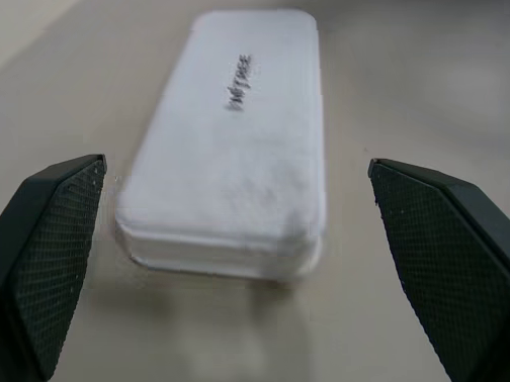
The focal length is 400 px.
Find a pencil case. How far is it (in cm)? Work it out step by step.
Pixel: (239, 145)
Opposite edges: (141, 145), (324, 145)
Size in pixels = 324 - 141 = 183 px
True size ≈ 7.3 cm
Distance from the camera = focal length * true size / size in pixels = 400 * 7.3 / 183 = 16.0 cm
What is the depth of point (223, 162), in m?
0.151
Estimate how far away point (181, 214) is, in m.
0.138
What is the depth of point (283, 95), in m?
0.178
